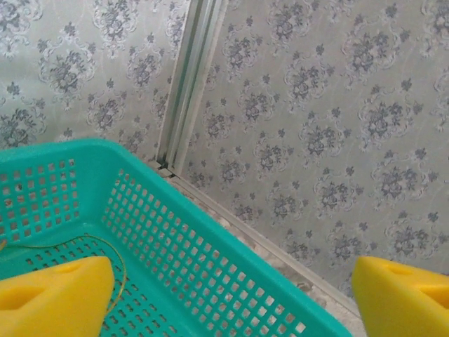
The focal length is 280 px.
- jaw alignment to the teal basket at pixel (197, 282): 3.4 cm left, 15.2 cm down
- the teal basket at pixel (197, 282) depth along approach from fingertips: 13.2 cm
